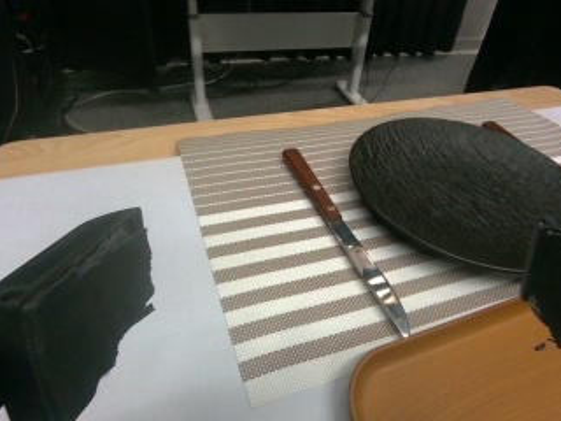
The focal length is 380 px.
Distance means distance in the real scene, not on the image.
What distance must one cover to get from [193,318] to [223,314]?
1.8 centimetres

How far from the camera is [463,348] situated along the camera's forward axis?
22.0 centimetres

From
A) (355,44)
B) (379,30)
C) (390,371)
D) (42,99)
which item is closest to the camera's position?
(390,371)

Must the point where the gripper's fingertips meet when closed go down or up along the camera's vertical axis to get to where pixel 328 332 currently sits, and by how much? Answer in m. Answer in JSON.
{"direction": "down", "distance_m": 0.066}

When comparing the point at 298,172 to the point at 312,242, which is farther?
the point at 298,172

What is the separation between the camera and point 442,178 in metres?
0.341

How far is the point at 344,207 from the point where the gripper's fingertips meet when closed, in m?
0.208

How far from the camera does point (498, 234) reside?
290mm

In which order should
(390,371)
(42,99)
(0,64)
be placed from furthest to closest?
1. (42,99)
2. (0,64)
3. (390,371)

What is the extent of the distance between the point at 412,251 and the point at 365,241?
0.118 feet

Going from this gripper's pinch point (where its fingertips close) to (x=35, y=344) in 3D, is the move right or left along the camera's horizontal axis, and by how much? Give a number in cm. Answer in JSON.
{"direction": "left", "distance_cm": 5.1}

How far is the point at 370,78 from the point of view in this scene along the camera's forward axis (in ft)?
6.903

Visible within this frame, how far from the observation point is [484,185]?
0.337 metres

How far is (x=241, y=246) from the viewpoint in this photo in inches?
10.98

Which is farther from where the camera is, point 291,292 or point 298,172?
point 298,172

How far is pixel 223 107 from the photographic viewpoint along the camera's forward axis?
179.6cm

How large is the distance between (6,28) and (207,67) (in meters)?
1.084

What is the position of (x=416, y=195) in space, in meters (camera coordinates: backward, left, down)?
(-0.318, -0.115, -0.013)

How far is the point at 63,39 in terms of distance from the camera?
151.1cm

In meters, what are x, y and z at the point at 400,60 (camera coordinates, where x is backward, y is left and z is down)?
(-2.347, -0.754, -0.941)

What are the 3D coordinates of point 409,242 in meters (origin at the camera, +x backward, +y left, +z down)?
(-0.289, -0.100, 0.025)

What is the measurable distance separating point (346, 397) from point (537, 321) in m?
0.138

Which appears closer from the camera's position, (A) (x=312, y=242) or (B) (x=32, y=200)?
(A) (x=312, y=242)

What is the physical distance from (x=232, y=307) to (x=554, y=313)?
0.620 feet

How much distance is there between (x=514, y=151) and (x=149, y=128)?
38.8 centimetres

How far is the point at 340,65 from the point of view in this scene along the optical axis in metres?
2.268

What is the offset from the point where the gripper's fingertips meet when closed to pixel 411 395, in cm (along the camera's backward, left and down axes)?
(-8.5, -5.4, 9.1)
